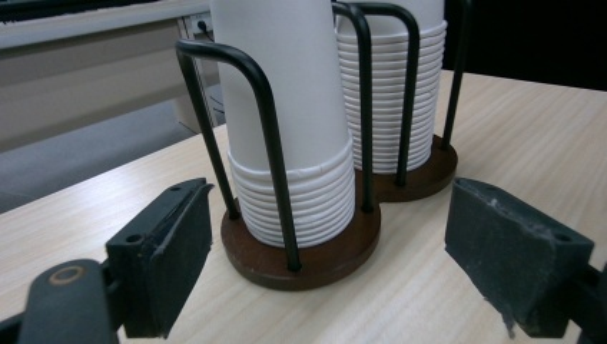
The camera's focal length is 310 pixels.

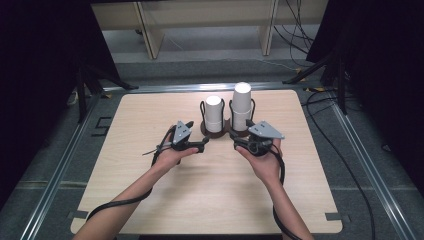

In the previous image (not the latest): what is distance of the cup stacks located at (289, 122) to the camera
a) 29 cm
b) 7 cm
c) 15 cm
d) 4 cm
c
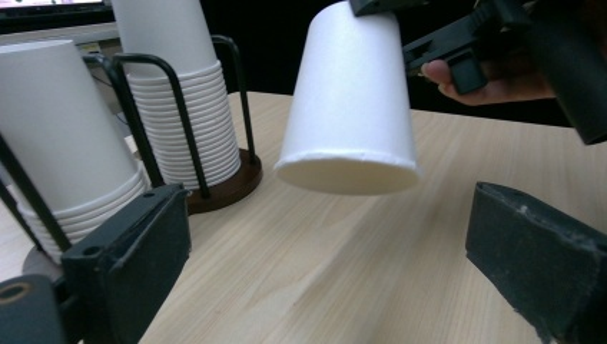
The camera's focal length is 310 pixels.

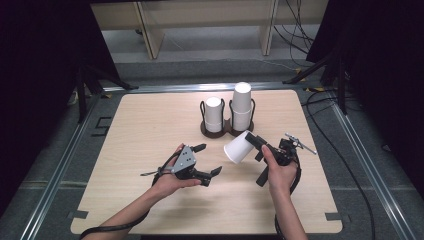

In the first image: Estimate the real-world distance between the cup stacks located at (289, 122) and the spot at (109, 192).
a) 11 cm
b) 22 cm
b
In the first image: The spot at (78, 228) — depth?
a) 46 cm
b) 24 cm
b
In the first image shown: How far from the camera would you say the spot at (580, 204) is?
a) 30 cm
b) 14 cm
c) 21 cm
c
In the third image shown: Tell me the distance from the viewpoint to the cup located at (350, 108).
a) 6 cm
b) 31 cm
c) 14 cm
c
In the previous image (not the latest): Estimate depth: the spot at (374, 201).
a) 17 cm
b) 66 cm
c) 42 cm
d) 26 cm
d
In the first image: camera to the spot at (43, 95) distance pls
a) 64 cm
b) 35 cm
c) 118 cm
c
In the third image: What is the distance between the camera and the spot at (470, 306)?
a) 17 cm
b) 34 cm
a
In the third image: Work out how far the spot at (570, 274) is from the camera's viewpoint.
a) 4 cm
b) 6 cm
b
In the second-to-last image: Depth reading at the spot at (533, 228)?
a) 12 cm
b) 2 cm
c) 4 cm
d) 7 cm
d
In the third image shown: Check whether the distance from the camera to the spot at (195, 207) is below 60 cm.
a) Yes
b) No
a
